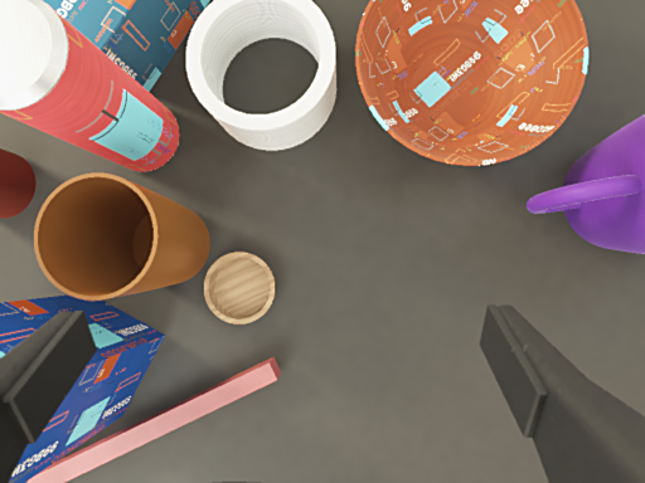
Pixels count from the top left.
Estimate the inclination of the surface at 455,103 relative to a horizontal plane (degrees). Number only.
0
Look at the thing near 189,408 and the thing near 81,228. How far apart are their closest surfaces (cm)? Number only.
7.6
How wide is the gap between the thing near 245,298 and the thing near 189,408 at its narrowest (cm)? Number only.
3.0
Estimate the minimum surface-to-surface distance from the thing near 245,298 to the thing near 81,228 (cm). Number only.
0.7
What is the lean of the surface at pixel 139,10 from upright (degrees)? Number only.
0
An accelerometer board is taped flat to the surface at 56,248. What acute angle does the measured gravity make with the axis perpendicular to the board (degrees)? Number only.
89
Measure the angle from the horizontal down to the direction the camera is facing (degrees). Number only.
86
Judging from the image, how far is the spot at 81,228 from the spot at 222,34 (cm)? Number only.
15.6
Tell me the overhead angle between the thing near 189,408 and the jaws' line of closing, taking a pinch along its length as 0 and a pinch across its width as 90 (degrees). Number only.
25
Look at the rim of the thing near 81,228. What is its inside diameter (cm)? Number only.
6.1
